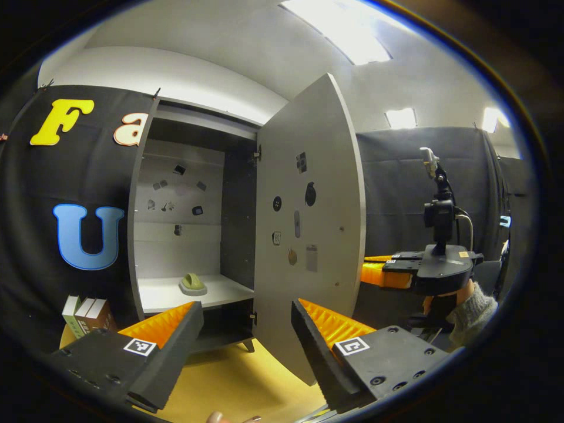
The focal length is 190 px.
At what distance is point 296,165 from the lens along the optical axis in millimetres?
430

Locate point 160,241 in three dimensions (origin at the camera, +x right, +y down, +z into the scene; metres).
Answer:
(-0.456, 0.133, 0.597)

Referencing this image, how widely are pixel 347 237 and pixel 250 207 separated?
1.255 feet

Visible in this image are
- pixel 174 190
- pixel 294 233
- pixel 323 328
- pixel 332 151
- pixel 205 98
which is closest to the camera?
pixel 323 328

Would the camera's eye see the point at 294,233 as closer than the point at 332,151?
No

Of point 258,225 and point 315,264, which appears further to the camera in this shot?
point 258,225

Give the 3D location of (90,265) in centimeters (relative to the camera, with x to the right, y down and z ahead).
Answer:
(-77.7, 26.1, 43.8)

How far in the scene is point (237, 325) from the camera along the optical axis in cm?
56.3

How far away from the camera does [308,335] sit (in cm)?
9.6

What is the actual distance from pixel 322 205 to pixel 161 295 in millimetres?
523

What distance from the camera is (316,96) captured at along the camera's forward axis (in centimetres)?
36.8

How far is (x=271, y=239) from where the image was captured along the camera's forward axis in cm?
49.7

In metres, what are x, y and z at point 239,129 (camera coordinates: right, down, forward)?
(-0.130, -0.311, 0.559)

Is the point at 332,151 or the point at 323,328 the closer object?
the point at 323,328

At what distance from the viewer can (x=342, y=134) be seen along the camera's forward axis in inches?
12.55

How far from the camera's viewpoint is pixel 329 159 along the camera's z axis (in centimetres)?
34.6

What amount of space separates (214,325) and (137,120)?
113.9 centimetres

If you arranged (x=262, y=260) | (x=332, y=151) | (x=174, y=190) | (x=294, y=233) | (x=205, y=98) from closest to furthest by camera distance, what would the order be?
(x=332, y=151) < (x=294, y=233) < (x=262, y=260) < (x=174, y=190) < (x=205, y=98)

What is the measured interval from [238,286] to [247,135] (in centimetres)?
59.5

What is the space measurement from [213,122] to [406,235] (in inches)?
27.58

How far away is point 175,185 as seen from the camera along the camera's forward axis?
651mm

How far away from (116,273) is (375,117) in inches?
83.20

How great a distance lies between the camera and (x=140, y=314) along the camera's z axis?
29.4 centimetres
